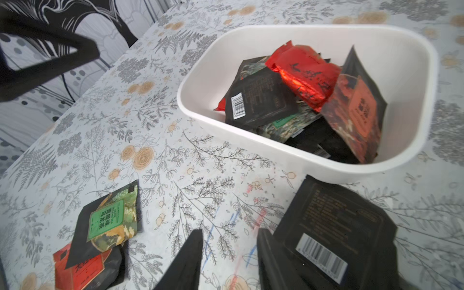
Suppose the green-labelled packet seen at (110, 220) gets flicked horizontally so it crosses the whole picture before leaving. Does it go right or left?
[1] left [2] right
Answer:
2
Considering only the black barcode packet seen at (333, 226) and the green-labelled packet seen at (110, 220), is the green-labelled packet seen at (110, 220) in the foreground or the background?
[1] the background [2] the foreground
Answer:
1
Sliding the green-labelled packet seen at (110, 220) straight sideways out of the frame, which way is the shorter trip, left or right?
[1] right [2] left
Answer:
2
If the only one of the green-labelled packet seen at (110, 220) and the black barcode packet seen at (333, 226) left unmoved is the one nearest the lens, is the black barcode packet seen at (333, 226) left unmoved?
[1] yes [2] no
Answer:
1
